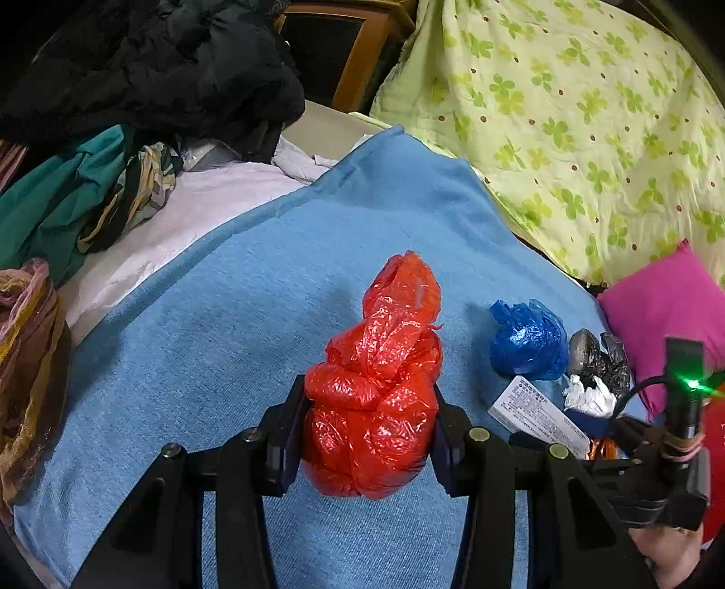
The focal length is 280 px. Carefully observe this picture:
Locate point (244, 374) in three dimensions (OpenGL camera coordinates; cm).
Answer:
(-7.1, -3.9, -15.6)

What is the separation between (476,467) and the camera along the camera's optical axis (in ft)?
0.21

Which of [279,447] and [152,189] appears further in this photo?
[152,189]

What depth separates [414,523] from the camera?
0.407 feet

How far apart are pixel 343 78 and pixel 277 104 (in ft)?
1.41

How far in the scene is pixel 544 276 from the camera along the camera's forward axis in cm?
45.1

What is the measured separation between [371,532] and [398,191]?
1.422ft

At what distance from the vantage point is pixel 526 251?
514mm

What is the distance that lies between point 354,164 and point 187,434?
16.74 inches

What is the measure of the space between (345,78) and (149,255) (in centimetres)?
72.3

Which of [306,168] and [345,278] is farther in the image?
[306,168]

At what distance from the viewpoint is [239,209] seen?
0.894 feet

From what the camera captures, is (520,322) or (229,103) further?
(229,103)

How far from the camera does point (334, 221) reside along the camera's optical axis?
311 millimetres

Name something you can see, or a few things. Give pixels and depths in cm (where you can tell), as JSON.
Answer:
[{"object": "blue blanket", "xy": [217, 316], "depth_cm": 17.6}, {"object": "clover-print quilt", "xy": [589, 113]}, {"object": "red plastic bag", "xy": [378, 389], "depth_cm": 8.8}]

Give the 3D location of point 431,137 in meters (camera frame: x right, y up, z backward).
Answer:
(0.212, 0.527, -0.713)

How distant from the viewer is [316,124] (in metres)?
0.47

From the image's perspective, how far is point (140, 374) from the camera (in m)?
0.13
